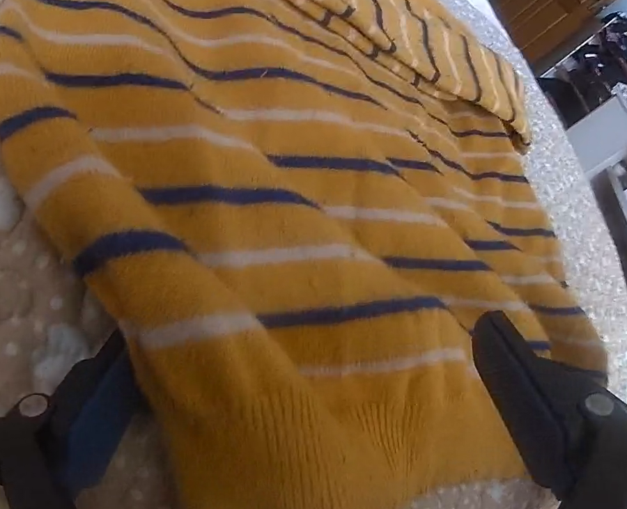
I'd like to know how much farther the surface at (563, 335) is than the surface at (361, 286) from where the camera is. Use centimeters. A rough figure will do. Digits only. 9
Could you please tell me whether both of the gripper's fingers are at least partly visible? Yes, both gripper fingers are partly visible.
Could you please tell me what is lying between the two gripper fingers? A striped knitted garment
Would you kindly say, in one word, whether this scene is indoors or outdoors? Indoors
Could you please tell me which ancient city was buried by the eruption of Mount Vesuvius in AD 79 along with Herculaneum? Pompeii
